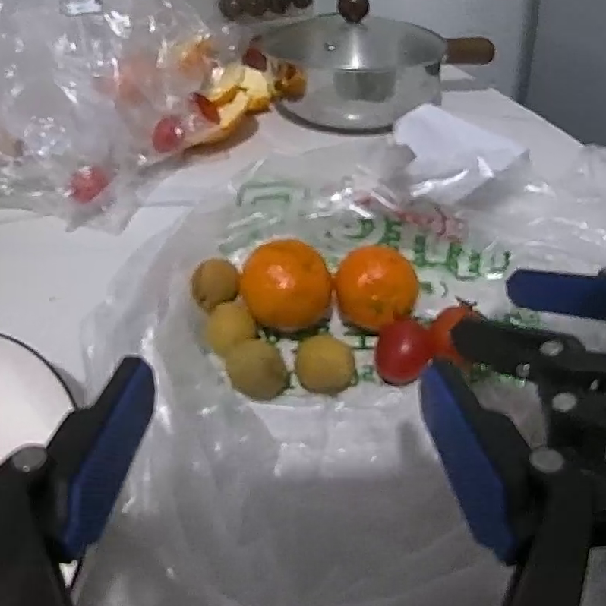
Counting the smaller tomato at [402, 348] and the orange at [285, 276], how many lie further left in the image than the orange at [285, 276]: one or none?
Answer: none
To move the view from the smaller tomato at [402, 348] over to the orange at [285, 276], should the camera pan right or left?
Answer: left
